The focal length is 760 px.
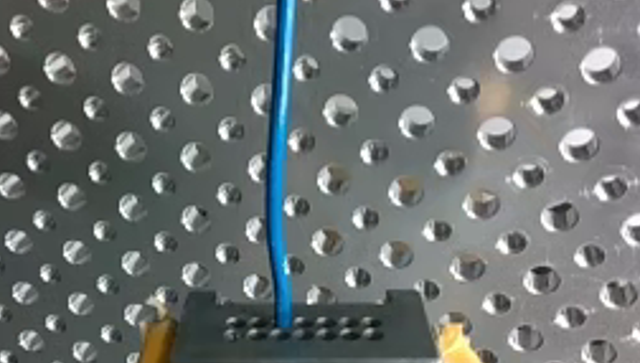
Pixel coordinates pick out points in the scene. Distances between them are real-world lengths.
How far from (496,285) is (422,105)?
57mm

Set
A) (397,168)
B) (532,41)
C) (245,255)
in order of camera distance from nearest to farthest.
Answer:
(532,41) < (397,168) < (245,255)

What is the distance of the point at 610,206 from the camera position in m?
0.20

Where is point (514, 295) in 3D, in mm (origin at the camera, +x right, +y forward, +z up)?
(55, 215, -32)

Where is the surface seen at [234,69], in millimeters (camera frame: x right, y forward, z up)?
(-23, 205, 29)

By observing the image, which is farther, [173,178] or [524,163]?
[173,178]

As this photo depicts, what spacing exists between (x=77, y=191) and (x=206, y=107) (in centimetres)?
5.3

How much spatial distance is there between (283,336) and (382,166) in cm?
9.4

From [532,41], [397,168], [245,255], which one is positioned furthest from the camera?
[245,255]

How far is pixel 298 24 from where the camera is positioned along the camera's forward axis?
0.643 ft

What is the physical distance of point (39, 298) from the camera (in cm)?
25.2

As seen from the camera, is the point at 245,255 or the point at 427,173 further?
the point at 245,255

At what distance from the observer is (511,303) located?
21.7cm

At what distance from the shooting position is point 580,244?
20.5 cm

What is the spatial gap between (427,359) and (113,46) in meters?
0.13

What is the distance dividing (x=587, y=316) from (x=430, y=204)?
0.178 ft

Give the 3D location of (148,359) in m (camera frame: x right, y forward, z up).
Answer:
(-0.028, 0.123, -0.029)

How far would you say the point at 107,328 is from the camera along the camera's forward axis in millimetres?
255

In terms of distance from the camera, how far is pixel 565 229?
20.5cm

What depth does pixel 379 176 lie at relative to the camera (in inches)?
8.22

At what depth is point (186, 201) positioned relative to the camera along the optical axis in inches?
8.84

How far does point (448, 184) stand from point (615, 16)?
5.6 centimetres

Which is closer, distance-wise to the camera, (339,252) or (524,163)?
(524,163)
